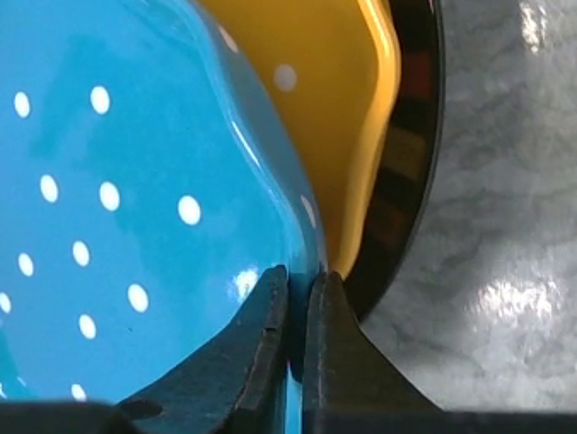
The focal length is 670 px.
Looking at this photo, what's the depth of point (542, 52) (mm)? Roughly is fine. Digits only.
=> 180
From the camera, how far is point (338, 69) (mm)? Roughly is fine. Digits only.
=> 157
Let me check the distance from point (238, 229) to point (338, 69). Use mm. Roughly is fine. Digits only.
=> 45
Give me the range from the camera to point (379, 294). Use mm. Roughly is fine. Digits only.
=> 185
